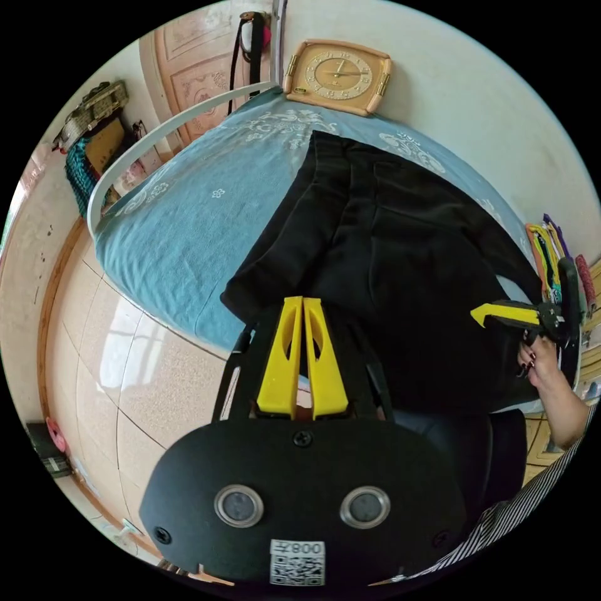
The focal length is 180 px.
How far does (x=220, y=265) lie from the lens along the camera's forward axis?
0.25m

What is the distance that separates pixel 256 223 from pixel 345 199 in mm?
166

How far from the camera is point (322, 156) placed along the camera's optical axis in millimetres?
321

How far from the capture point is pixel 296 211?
0.27m

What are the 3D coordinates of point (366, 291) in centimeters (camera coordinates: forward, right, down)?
(22.6, 8.5, -1.9)

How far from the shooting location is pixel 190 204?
10.83 inches

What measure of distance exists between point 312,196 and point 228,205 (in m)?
0.16

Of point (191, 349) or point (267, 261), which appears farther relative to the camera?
point (191, 349)

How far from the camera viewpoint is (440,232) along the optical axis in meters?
0.26

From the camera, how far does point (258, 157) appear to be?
0.33m

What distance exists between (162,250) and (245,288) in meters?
0.20

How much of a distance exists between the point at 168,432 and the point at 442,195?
5.644 feet

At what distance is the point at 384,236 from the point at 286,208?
175mm

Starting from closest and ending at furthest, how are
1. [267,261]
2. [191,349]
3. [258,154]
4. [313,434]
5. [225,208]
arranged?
[313,434], [267,261], [225,208], [258,154], [191,349]

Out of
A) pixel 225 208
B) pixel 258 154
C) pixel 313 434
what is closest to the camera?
pixel 313 434

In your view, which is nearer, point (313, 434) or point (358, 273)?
point (313, 434)

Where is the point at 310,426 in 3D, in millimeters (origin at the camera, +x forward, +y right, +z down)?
(51, 2, 41)

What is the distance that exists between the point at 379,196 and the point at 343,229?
13.7 cm

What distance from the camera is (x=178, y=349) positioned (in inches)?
35.52

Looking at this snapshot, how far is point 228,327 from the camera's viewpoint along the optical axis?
0.23 m

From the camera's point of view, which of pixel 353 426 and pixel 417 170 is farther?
pixel 417 170

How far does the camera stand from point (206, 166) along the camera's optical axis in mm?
312

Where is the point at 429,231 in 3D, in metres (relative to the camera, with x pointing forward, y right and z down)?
(0.271, 0.244, -0.142)
